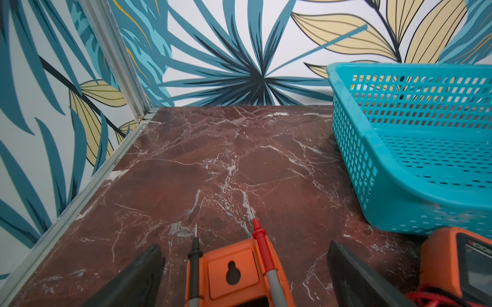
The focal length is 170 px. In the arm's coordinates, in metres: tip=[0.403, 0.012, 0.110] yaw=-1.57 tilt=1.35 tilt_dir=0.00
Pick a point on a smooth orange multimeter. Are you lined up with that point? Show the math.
Smooth orange multimeter: at (232, 274)
Spot straight below the gripper: (245, 285)
Gap right in the image ≈ -0.011 m
Gap up in the image ≈ 0.009 m
Image right, in the arm's axes = (cos(yaw), sin(yaw)) = (cos(-1.57), sin(-1.57)) = (0.001, -1.000)
Image up, in the arm's axes = (-sin(yaw), cos(yaw)) = (1.000, 0.001)
Move = gap right × image right + gap up × image up = -0.011 × (0.001, -1.000) + 0.009 × (1.000, 0.001) = (0.009, 0.011) m
Goal = tip + move = (0.403, 0.012) + (0.009, 0.011) = (0.412, 0.023) m
Length of the move = √(0.009² + 0.011²) = 0.014 m
Lined up (within 0.02 m)? 0.014 < 0.02, so yes
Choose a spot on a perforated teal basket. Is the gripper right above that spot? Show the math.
Perforated teal basket: at (350, 148)
Spot straight below the gripper: (245, 285)
Gap right in the image ≈ 0.137 m
Gap up in the image ≈ 0.136 m
Image right, in the arm's axes = (cos(yaw), sin(yaw)) = (cos(-1.57), sin(-1.57)) = (0.001, -1.000)
Image up, in the arm's axes = (-sin(yaw), cos(yaw)) = (1.000, 0.001)
Move = gap right × image right + gap up × image up = 0.137 × (0.001, -1.000) + 0.136 × (1.000, 0.001) = (0.136, -0.137) m
Goal = tip + move = (0.403, 0.012) + (0.136, -0.137) = (0.539, -0.125) m
Length of the move = √(0.136² + (-0.137)²) = 0.193 m
Lined up (within 0.02 m)? 0.193 ≥ 0.02, so no
